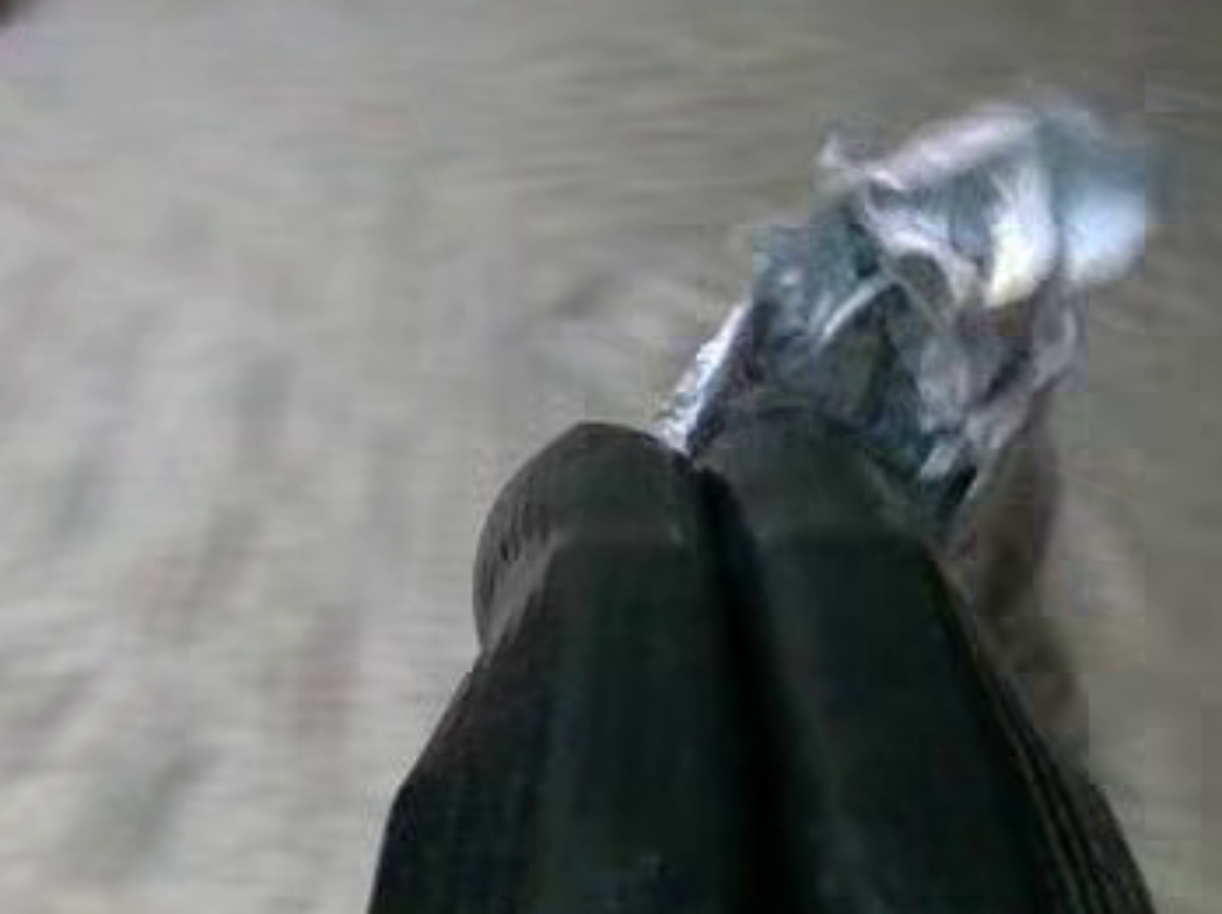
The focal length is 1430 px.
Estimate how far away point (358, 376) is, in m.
0.747
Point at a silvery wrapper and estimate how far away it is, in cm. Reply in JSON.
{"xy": [908, 313], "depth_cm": 11.5}
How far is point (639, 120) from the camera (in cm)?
97.6
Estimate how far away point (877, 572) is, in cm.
7.4
